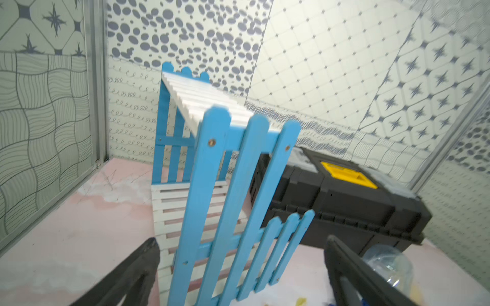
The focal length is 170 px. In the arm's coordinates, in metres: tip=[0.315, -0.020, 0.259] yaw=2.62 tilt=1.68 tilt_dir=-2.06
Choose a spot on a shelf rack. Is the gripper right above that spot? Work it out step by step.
Shelf rack: at (203, 185)
Where the gripper would land: below the image
Offset right in the image ≈ -0.033 m
Offset up in the image ≈ 0.054 m
Image right, in the arm's axes = (cos(yaw), sin(yaw)) = (cos(2.62), sin(2.62)) = (-0.867, 0.498)
Image up, in the arm's axes = (-sin(yaw), cos(yaw)) = (-0.498, -0.867)
Move = offset right × image right + offset up × image up = -0.033 × (-0.867, 0.498) + 0.054 × (-0.498, -0.867) = (0.002, -0.063) m
Goal = tip + move = (0.315, -0.020) + (0.002, -0.063) = (0.317, -0.083) m
Length of the move = √(0.002² + (-0.063)²) = 0.063 m
Lined up (within 0.02 m)? 0.063 ≥ 0.02, so no
